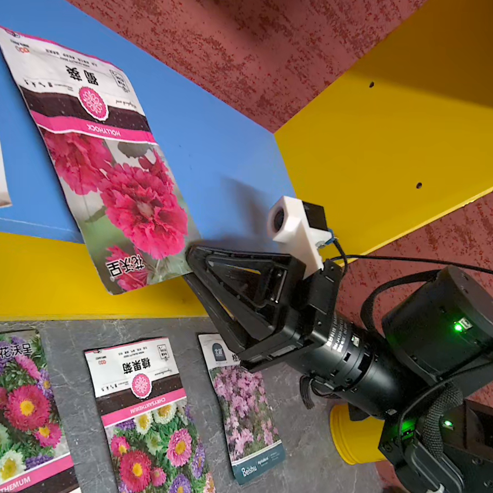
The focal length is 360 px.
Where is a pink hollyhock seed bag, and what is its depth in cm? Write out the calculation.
Position in the image: (118, 183)
Opposite edges: (56, 44), (160, 280)
Apparent span = √((160 - 56)² + (280 - 44)²) = 258 px
Physical span ≈ 17.3 cm
Distance = focal length · physical span / apparent span = 360 · 17.3 / 258 = 24.1 cm
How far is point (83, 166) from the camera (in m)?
0.229
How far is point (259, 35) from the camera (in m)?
0.515
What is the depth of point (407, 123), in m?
0.393
